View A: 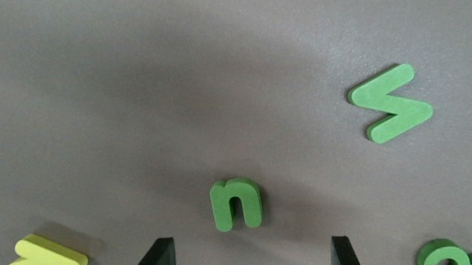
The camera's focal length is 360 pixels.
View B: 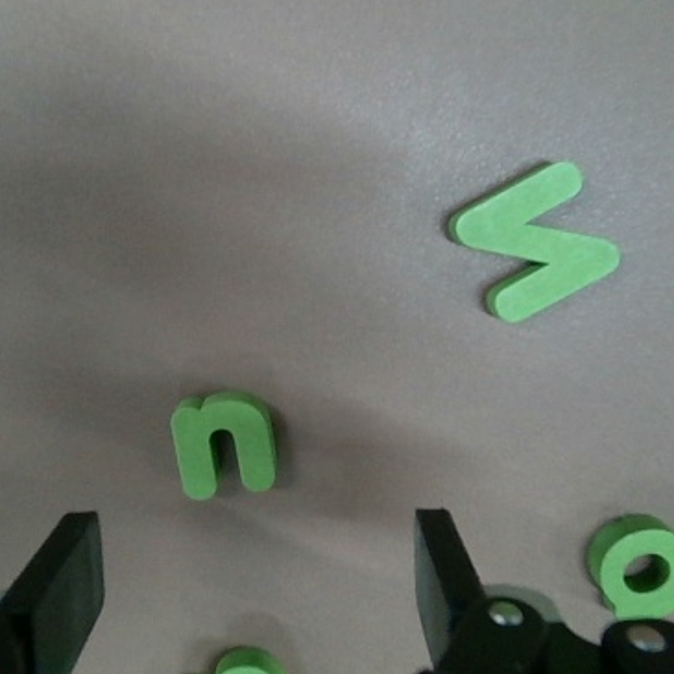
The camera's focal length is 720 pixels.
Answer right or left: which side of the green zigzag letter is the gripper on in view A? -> left
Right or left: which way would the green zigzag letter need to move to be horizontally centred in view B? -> left
